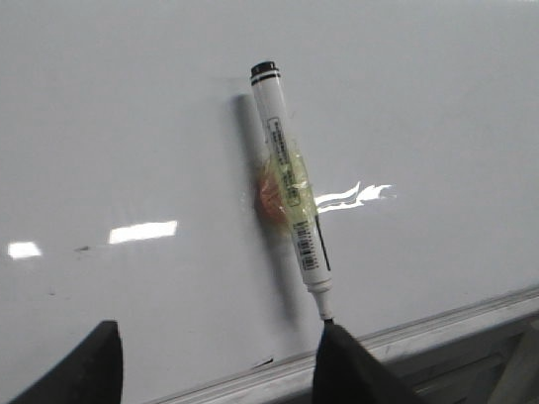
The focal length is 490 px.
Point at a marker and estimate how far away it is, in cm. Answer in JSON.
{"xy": [292, 177], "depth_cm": 23.7}
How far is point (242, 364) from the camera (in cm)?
24.7
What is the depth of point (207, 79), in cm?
25.0
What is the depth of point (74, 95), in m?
0.219
